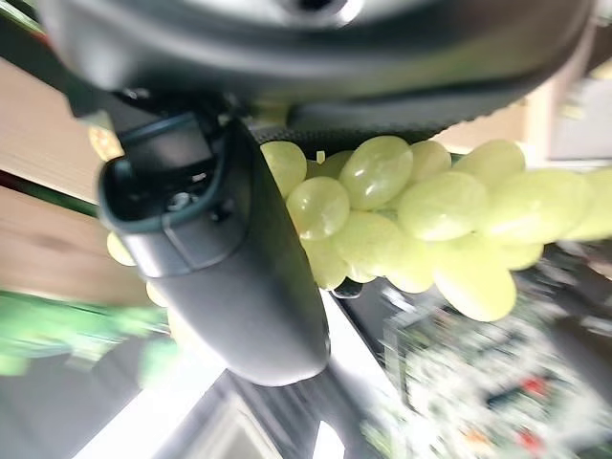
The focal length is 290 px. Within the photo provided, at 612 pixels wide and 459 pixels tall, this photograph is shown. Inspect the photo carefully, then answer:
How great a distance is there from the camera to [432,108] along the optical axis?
58mm

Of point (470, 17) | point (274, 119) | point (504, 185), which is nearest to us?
point (470, 17)

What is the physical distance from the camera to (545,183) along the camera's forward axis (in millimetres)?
84

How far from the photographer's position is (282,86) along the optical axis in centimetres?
4.9

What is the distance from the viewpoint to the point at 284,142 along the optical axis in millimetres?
99

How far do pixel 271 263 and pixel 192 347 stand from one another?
0.106 feet

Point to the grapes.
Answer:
(421,215)

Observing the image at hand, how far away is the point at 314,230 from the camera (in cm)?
9.7

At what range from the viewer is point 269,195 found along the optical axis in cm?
6.2

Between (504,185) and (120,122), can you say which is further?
(504,185)

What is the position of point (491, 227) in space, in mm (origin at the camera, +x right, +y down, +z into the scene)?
(60, -4, 90)

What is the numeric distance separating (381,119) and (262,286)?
0.045 meters

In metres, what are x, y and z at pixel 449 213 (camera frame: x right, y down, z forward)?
(0.045, -0.008, 0.087)

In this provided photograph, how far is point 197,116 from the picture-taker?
0.162ft

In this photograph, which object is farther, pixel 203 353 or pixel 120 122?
pixel 203 353

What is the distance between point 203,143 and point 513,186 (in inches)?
3.62

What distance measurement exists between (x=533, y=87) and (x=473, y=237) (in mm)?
47

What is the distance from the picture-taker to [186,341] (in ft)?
0.235
